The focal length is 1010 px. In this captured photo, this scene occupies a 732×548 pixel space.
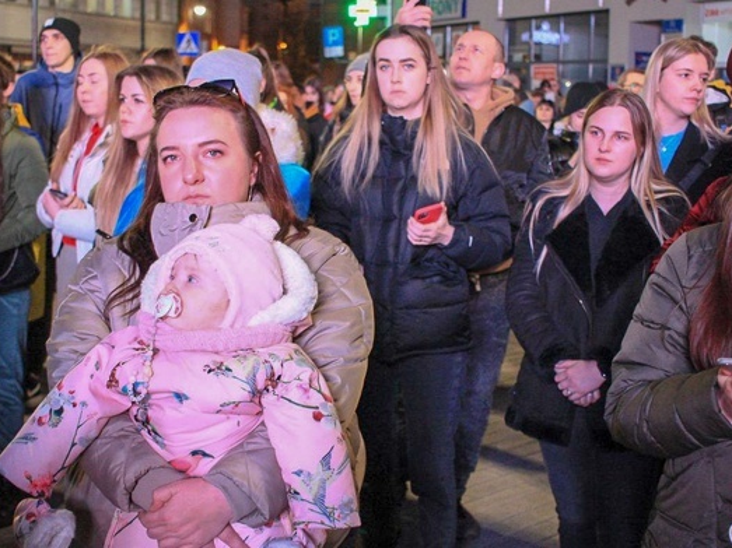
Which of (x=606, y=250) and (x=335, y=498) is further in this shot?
(x=606, y=250)

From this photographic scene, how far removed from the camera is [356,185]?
14.5 ft

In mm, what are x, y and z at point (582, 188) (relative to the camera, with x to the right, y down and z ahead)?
(899, -357, 4167)

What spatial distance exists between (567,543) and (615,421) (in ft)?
5.24

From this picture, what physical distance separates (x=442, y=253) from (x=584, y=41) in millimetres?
25016

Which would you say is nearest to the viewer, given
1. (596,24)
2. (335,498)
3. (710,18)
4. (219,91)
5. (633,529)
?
(335,498)

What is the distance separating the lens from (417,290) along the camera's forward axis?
4.32 meters

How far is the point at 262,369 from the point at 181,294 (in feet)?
0.87

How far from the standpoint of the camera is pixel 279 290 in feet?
8.28

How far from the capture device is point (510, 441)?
662 centimetres

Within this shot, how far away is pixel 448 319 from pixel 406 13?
5.37 ft

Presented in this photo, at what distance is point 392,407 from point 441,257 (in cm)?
69

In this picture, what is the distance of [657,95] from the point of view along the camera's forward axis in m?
5.33

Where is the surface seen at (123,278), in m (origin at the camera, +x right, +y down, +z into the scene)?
(-0.66, 0.01, 2.79)

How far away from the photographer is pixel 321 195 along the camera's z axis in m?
4.60

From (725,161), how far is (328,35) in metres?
16.7

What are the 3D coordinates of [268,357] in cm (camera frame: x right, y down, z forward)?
(-24, 20, 245)

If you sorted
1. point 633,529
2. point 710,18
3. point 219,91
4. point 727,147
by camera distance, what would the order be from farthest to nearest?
point 710,18 > point 727,147 > point 633,529 > point 219,91

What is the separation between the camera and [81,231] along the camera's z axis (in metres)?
4.77

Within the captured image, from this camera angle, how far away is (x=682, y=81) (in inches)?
202

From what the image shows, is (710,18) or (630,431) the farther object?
(710,18)

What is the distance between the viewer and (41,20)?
3986cm

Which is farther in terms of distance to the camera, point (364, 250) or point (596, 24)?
point (596, 24)
